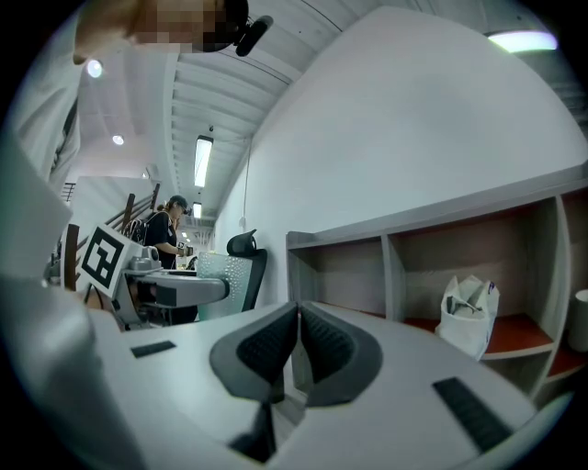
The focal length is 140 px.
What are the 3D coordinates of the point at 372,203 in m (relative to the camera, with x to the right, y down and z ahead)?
(0.221, -0.091, 0.373)

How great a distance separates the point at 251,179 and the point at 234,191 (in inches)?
32.12

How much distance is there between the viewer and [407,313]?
0.853 feet

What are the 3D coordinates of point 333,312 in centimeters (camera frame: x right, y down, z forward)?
(2.3, 5.0, 8.0)

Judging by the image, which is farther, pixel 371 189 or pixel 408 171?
pixel 371 189

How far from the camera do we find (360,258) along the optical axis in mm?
388

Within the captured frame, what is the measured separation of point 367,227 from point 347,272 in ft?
0.51

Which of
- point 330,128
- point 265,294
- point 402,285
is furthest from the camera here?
point 265,294

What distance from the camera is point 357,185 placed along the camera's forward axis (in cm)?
41.5

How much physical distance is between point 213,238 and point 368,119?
4.87 metres

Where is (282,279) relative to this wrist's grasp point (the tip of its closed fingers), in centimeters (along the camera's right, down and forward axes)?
(-7.1, 18.6, 60.5)

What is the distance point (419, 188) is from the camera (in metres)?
0.27

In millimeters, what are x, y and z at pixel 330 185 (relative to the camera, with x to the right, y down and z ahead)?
(126, -186, 508)

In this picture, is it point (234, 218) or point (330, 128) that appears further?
point (234, 218)

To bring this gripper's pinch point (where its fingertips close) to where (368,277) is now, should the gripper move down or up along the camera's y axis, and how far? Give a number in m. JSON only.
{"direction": "down", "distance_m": 0.070}

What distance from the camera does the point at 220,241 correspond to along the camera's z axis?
265.2 cm

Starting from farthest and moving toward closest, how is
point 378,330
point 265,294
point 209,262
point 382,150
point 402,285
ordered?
point 265,294 → point 382,150 → point 402,285 → point 209,262 → point 378,330

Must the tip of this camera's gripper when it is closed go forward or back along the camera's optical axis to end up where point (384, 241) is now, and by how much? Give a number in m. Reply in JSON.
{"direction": "forward", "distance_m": 0.115}

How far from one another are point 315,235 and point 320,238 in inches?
1.17

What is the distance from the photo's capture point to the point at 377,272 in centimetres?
34.4

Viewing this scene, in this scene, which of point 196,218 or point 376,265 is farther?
point 196,218

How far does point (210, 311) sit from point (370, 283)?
381 millimetres

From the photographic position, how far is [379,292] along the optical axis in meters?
0.33

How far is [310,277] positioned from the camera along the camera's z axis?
0.49m

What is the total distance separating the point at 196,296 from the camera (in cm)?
12.1

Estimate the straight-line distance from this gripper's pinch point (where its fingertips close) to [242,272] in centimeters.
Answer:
10.1

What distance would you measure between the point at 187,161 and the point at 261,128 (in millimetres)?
1592
